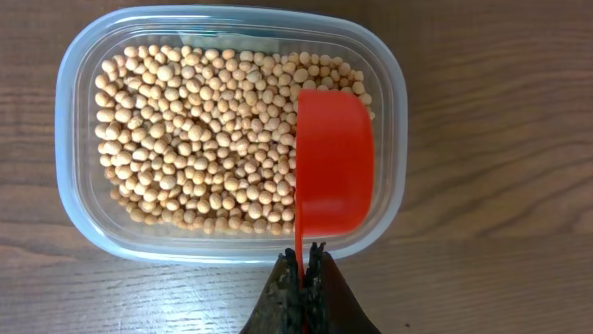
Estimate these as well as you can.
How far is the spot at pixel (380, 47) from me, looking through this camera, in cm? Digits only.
15.4
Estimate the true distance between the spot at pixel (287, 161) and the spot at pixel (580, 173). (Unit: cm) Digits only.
23.8
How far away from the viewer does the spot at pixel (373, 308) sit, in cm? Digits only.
23.8
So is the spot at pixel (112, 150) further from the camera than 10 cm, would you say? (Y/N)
Y.
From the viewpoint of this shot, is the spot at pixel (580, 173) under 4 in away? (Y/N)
N.
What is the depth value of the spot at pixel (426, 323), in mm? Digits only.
243
